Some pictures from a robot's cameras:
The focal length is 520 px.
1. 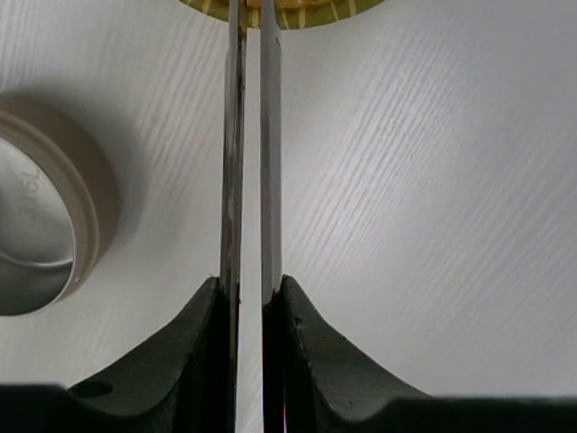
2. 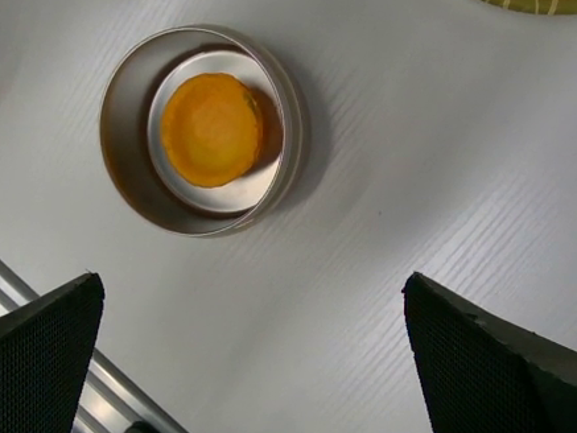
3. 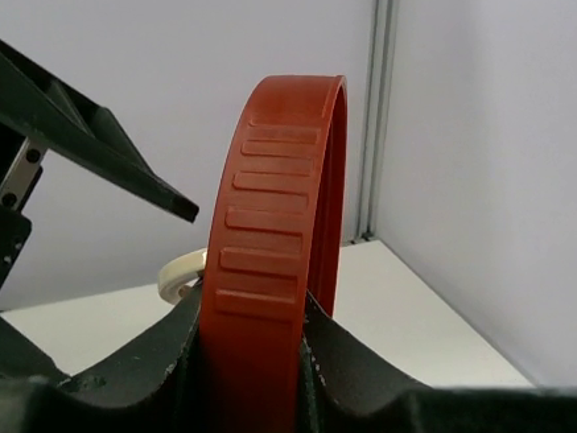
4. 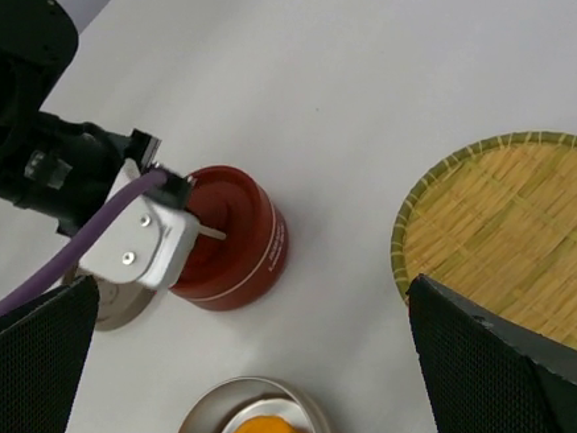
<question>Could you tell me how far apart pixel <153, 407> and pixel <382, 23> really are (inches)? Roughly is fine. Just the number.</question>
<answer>17</answer>
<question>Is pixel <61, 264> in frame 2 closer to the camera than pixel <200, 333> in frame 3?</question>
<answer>no</answer>
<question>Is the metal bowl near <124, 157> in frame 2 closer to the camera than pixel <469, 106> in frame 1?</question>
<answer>no</answer>
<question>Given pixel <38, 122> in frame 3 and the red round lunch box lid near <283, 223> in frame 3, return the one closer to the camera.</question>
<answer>red round lunch box lid near <283, 223> in frame 3</answer>
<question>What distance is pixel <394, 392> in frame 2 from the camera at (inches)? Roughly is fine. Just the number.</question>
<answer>13</answer>
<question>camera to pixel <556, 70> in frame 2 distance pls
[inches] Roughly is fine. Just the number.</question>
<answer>11</answer>
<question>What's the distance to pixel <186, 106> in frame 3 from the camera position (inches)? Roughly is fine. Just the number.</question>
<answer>31</answer>
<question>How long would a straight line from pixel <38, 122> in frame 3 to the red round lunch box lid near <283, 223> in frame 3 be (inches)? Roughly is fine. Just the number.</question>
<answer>4</answer>
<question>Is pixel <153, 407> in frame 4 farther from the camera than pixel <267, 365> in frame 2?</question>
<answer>yes</answer>
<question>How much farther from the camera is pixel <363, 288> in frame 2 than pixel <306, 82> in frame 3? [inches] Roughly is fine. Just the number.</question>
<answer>8</answer>
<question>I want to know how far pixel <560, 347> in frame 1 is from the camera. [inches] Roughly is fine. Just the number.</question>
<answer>12</answer>
